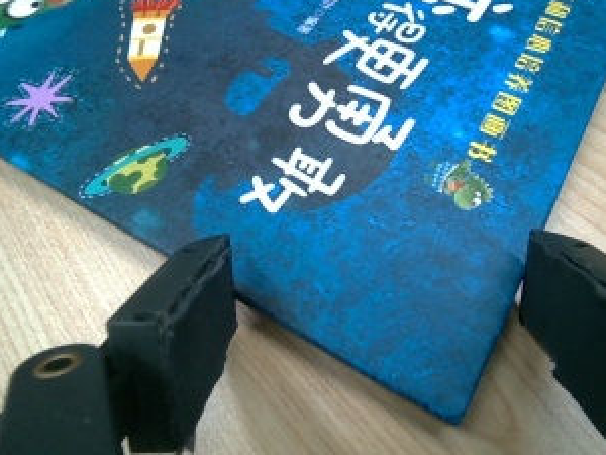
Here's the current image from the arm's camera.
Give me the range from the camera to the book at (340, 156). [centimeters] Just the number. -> 11.1
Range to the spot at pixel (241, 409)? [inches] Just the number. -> 4.0
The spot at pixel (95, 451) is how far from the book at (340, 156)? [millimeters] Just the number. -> 83
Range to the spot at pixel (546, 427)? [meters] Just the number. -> 0.090
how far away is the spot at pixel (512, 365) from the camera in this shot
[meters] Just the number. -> 0.093
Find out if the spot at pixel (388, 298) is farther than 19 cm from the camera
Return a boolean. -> false
